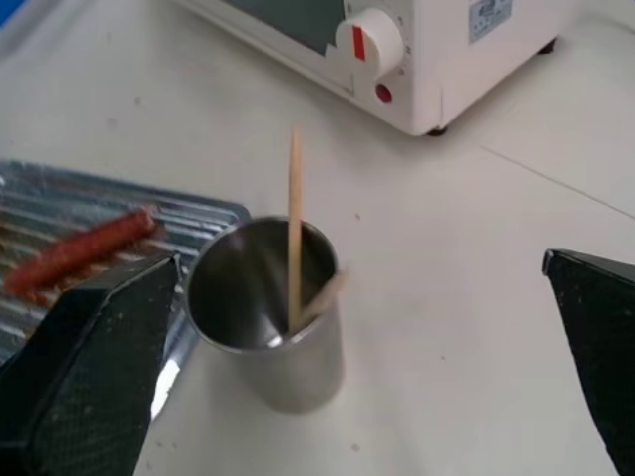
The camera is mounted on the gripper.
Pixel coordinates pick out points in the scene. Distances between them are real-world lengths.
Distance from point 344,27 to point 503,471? approx. 0.237 metres
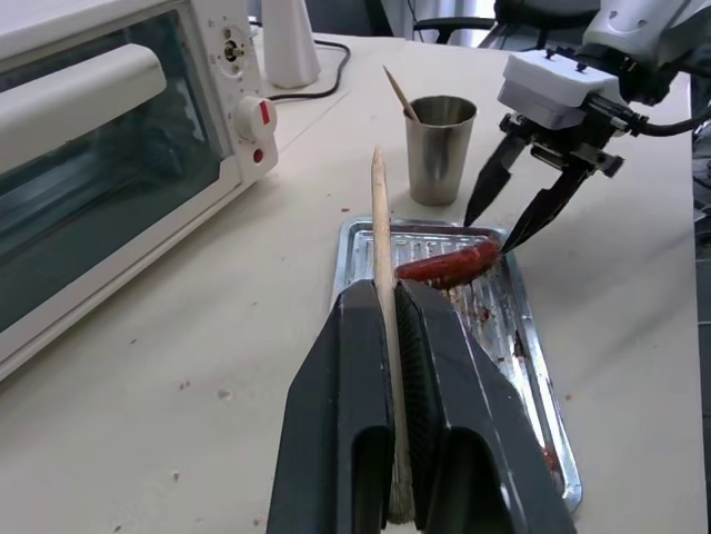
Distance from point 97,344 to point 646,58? approx. 0.404 metres
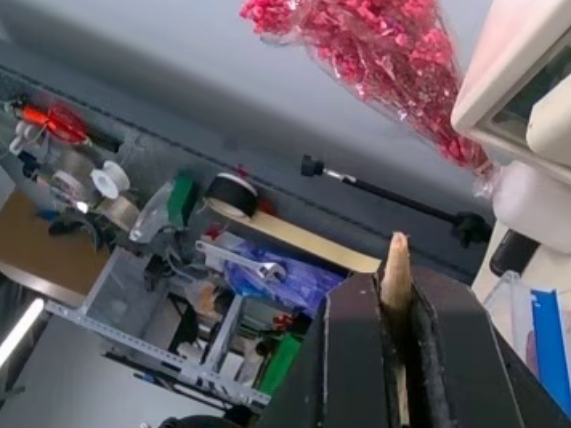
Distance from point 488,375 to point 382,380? approx. 0.012 metres
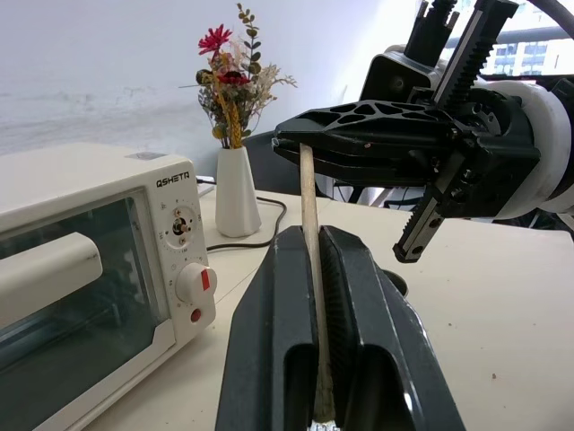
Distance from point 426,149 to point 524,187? approx. 0.043 metres
